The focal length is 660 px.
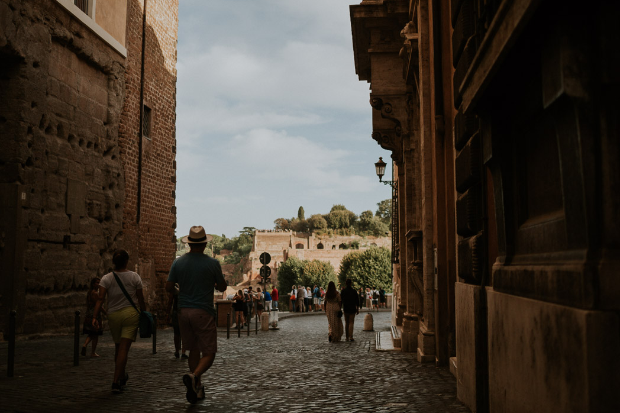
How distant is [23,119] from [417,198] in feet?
27.9

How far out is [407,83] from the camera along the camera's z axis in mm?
14139

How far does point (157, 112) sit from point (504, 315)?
61.7 feet

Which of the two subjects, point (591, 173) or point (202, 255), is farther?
point (202, 255)

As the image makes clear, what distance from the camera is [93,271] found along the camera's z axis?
16644 mm

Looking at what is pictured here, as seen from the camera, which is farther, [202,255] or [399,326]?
[399,326]

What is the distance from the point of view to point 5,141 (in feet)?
43.7

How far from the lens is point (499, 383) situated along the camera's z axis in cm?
440

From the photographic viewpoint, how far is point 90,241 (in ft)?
54.3

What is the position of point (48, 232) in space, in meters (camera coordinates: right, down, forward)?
(-5.80, 0.57, 14.53)

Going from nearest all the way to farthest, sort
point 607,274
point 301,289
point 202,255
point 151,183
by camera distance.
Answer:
point 607,274, point 202,255, point 151,183, point 301,289

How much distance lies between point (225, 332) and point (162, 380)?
11120 mm

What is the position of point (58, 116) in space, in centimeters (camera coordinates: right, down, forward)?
(-576, -205, 1497)

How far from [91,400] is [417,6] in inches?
333

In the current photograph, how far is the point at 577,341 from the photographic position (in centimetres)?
286

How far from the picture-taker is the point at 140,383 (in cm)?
812

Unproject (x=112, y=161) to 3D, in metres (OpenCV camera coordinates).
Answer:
(-5.41, -1.22, 17.88)

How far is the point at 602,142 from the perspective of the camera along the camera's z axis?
9.36 feet

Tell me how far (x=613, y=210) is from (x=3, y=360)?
31.5 ft

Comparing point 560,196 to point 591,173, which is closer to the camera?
point 591,173

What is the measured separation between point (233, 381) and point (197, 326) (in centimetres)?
209

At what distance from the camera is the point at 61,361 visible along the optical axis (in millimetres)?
10291

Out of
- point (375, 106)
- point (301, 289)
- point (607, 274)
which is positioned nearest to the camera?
point (607, 274)
